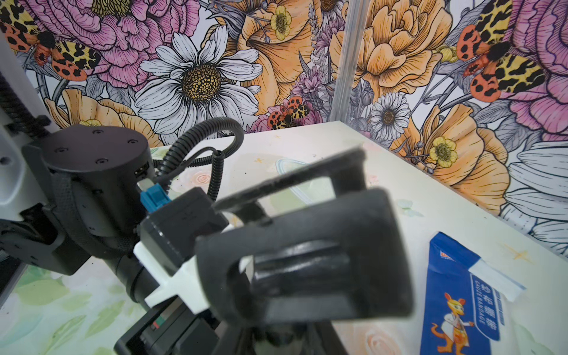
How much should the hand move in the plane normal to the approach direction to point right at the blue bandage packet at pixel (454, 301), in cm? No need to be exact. 18 cm right / 10 cm down
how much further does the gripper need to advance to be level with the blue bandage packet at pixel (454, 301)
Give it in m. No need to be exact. ~0.07 m
